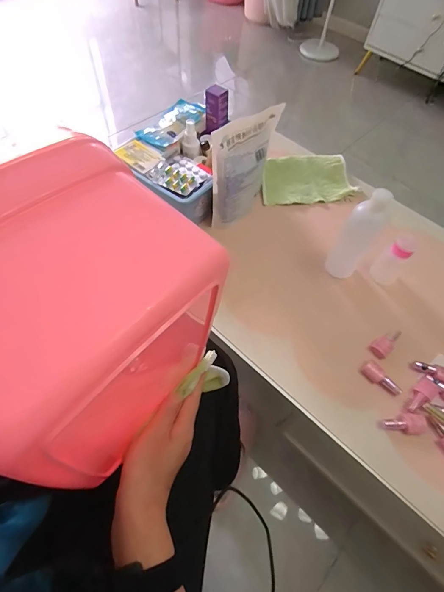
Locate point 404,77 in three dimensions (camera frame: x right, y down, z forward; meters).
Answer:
(1.042, -1.250, 1.876)

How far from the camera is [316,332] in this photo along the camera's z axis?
674mm

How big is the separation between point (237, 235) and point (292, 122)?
55.31 inches

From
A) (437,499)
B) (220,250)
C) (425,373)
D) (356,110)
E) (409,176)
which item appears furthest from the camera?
(356,110)

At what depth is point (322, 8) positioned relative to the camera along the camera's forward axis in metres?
2.042

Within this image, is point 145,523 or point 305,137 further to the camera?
point 305,137

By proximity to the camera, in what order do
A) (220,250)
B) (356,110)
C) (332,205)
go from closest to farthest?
(220,250)
(332,205)
(356,110)

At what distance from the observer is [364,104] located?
2.039 metres

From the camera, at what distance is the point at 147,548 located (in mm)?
268

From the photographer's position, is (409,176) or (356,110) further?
(356,110)

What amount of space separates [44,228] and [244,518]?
2.715 feet

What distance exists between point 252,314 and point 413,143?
1.767 meters

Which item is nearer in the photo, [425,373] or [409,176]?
[425,373]

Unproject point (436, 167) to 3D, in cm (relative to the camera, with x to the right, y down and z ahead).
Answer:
(110.2, -66.0, 168.7)

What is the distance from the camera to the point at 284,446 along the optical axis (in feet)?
2.879

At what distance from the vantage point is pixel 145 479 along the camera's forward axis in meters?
0.299

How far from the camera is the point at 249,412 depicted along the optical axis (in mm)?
854

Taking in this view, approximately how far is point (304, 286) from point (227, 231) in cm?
21.3

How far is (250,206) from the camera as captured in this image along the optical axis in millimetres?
755

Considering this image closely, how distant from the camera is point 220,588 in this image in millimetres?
710

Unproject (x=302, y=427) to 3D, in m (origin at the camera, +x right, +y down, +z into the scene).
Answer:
(0.206, 0.336, 0.842)

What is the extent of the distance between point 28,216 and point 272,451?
0.859 metres

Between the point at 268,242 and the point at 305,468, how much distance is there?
0.592 meters
